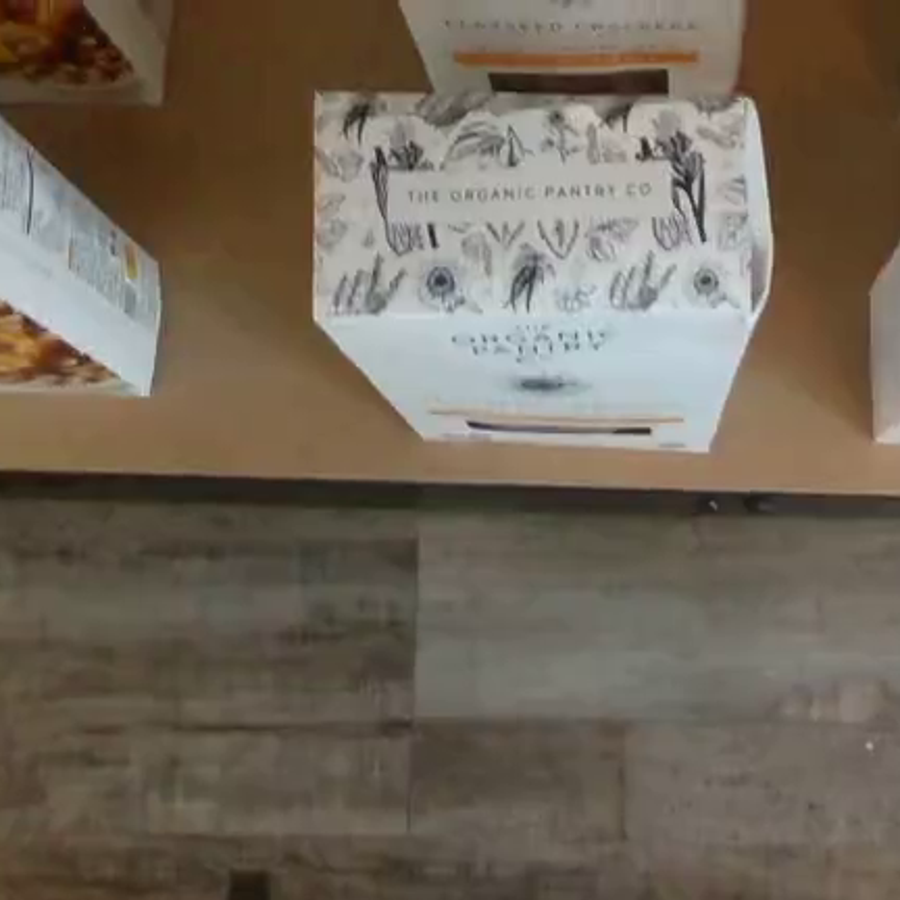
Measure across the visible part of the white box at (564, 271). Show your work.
Physical span ≈ 12.3 cm
Opposite edges: (315, 267), (769, 275)
Span in the image = √((769 − 315)² + (275 − 267)²) = 454 px
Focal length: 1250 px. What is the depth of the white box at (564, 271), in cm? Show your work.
Distance = focal length × physical span / span in the image = 1250 × 12.3 / 454 = 33.9 cm
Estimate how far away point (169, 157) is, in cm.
53.9
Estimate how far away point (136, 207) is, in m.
0.537
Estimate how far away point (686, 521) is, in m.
0.582
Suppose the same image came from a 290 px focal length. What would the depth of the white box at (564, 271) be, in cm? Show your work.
Distance = focal length × physical span / span in the image = 290 × 12.3 / 454 = 7.9 cm
